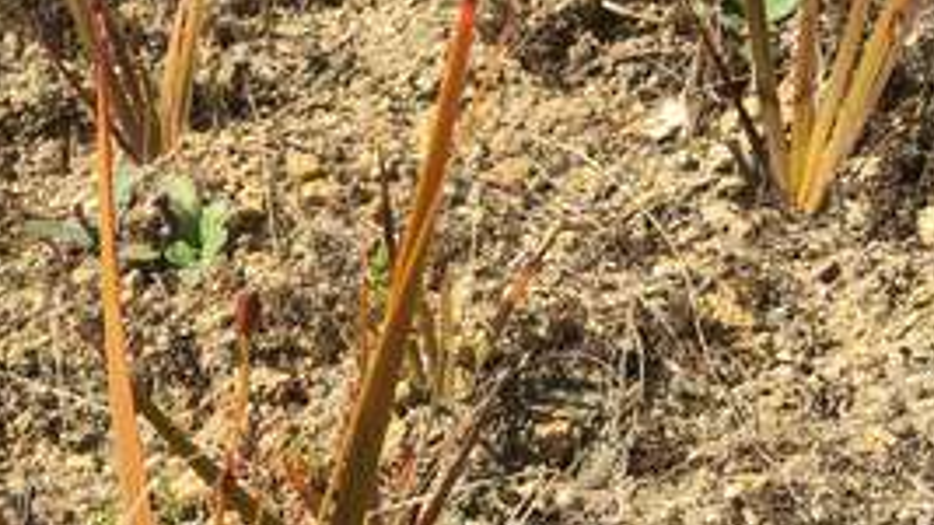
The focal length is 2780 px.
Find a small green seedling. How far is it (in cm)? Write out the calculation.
Location: (187, 229)
Edge pixels: (169, 264), (201, 194)
Apparent size = sqrt((201 - 169)**2 + (264 - 194)**2) = 77 px
True size ~ 4.2 cm
Distance from the camera = focal length * true size / apparent size = 2780 * 4.2 / 77 = 151.6 cm
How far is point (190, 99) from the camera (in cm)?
157.7
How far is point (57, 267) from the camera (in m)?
1.512
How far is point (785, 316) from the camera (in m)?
1.425
